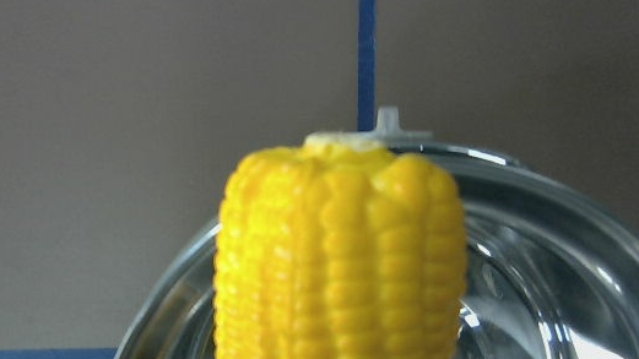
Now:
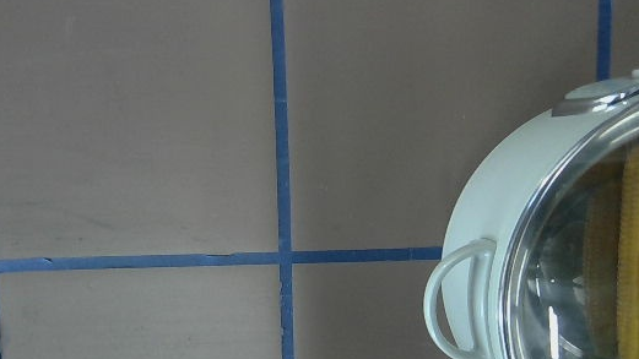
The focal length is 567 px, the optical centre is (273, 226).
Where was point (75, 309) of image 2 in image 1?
out of view
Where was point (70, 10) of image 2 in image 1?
out of view
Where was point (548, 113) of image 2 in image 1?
hidden
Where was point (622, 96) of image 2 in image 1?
hidden
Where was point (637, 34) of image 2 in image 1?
[406, 87]
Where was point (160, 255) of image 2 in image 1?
out of view
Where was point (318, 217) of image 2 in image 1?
[5, 307]
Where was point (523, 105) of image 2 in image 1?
hidden
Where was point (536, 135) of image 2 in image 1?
hidden
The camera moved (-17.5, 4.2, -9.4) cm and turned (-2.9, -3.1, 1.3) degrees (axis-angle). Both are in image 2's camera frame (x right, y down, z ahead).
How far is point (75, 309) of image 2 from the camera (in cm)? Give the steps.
Match in image 1: out of view, so can't triangulate
Depth by eye ≈ 45.8 cm
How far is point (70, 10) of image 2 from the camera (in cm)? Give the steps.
Match in image 1: out of view, so can't triangulate
Depth by eye ≈ 43.1 cm
